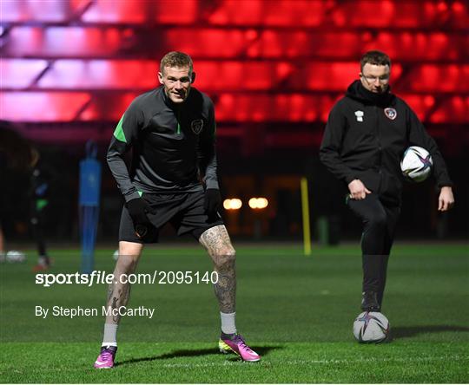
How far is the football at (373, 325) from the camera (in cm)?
1726.6
